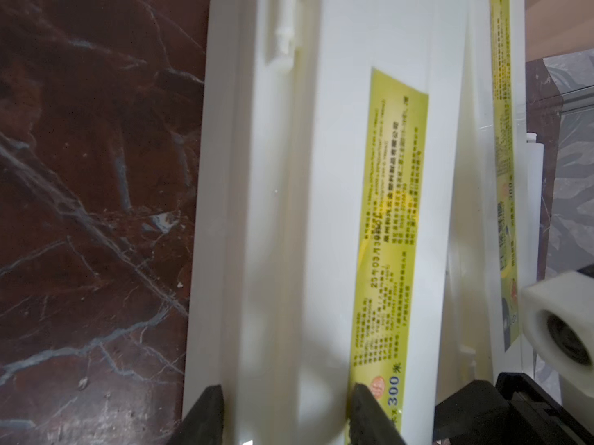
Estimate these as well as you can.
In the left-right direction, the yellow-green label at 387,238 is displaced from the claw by 35 mm to the right.
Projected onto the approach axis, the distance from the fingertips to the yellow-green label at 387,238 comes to 24 mm.
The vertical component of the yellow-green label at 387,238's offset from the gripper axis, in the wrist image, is 46 mm up.
